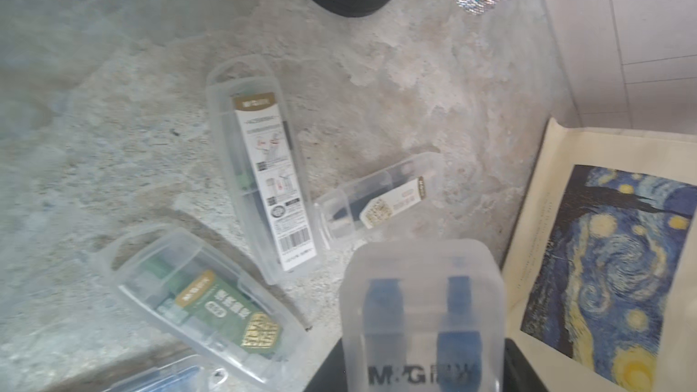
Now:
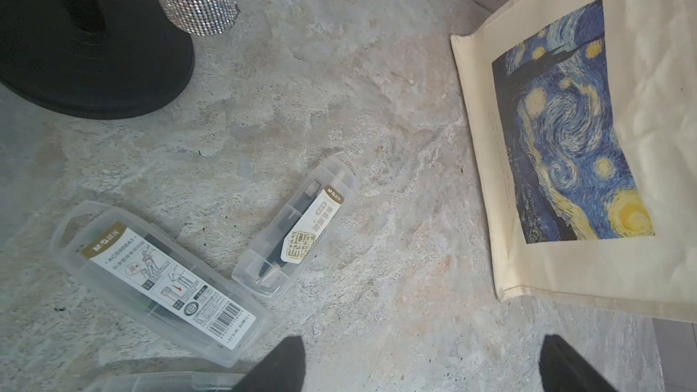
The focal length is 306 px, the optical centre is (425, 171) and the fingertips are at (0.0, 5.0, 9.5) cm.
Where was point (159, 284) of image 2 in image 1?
[269, 172]
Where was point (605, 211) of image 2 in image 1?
[613, 353]
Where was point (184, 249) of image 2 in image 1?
[298, 152]
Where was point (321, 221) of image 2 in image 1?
[402, 204]
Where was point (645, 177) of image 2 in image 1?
[672, 353]
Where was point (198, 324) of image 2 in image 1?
[275, 229]
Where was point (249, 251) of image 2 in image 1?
[339, 190]
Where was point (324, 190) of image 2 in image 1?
[417, 179]
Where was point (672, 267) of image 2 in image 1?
out of view
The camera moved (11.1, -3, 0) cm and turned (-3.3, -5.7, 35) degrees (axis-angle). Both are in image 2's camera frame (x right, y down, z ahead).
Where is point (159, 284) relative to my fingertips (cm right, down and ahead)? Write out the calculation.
Match in image 1: (269, 172)
Lens distortion: small
Without the rotation = (269, 172) rotated by (3.3, 5.7, -35) degrees = (327, 232)
Shift in x = 327 − 159 = 168 px
Pixels from centre = 327 − 425 = -98 px
Depth = (focal length × move right − pixels from centre × move ahead) ÷ shift = (306 × 11.1 − (-98) × 0) ÷ 168 = (3396.6 − 0) ÷ 168 = 3396.6 ÷ 168 = 20.2 cm
Right of the camera ≈ -17.6 cm
Down from the camera ≈ 7.0 cm
Offset = (right, down, depth) − fingertips = (-17.6, 7.0, 20.2) − (0.0, 5.0, 9.5) = (-17.6, 2.0, 10.7) cm
Between the fingers? no
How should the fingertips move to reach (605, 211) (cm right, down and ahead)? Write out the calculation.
Match in image 1: (613, 353)
Lens distortion: small
Without the rotation = (613, 353) rotated by (3.3, 5.7, -35) degrees = (724, 188)
Shift in x = 724 − 605 = 119 px
Pixels from centre = 724 − 425 = 299 px
Depth = (focal length × move right − pixels from centre × move ahead) ÷ shift = (306 × 11.1 − 299 × 0) ÷ 119 = (3396.6 − 0) ÷ 119 = 3396.6 ÷ 119 = 28.5 cm
Right of the camera ≈ 16.8 cm
Down from the camera ≈ 3.5 cm
Offset = (right, down, depth) − fingertips = (16.8, 3.5, 28.5) − (0.0, 5.0, 9.5) = (16.8, -1.5, 19.0) cm
Between the fingers? no
